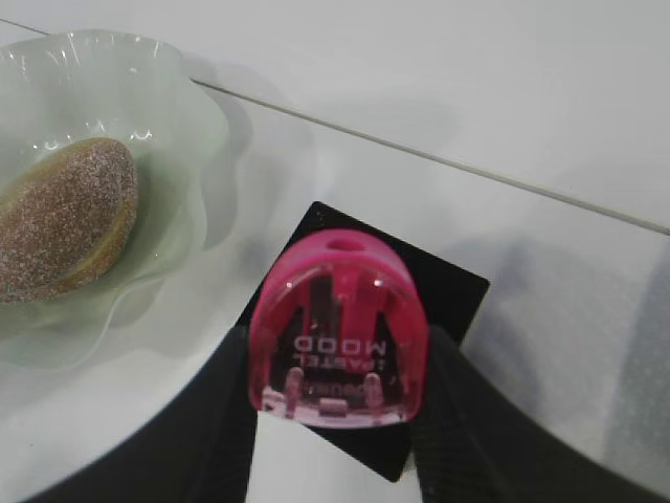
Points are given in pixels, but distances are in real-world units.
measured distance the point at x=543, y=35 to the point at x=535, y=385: 23.0 centimeters
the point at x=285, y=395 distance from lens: 10.4 centimeters
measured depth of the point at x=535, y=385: 25.7 centimeters
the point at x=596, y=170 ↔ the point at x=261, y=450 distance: 24.3 centimeters
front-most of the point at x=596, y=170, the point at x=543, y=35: The point at x=596, y=170
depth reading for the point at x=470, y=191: 30.7 centimeters
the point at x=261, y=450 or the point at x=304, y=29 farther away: The point at x=304, y=29
